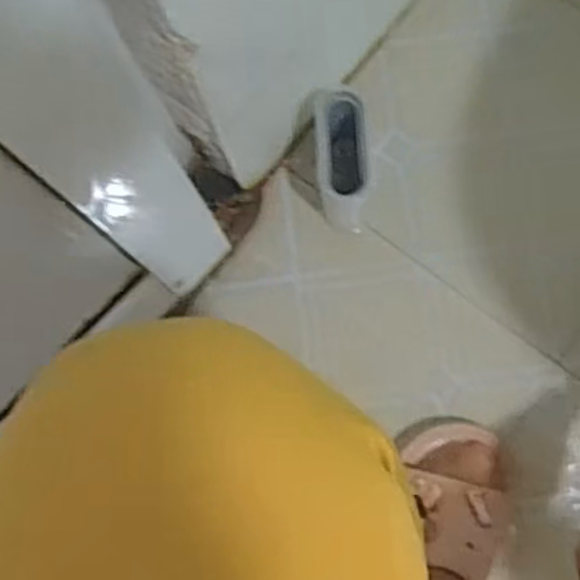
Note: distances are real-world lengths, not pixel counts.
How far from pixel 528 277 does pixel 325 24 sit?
0.887 ft

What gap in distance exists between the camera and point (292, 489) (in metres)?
0.25

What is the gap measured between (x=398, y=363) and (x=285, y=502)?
1.442 ft

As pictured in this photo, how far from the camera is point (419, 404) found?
67.1 cm

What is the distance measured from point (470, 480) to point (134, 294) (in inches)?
11.14

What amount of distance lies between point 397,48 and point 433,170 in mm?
119

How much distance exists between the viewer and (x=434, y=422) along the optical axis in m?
0.66

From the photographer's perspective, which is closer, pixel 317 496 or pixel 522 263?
pixel 317 496

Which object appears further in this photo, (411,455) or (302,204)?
(302,204)

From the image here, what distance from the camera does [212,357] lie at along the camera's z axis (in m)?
0.26

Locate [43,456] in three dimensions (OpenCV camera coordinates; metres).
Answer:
(-0.070, 0.047, 0.247)

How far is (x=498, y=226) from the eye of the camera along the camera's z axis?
69.0cm

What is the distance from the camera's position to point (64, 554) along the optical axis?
242 mm

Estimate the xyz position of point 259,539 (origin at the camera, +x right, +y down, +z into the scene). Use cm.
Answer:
(-0.8, 7.0, 23.9)

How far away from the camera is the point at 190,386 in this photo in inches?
9.80

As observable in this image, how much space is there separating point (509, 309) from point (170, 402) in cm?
48.7

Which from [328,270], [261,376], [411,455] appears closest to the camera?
[261,376]

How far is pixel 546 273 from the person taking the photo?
2.237 feet

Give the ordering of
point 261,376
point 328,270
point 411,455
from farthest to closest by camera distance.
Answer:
point 328,270 → point 411,455 → point 261,376

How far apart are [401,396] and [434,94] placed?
273 mm

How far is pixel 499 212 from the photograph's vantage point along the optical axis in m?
0.69

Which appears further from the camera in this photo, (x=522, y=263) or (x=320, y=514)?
(x=522, y=263)

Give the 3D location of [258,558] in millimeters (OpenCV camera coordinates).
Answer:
(-8, 75, 238)
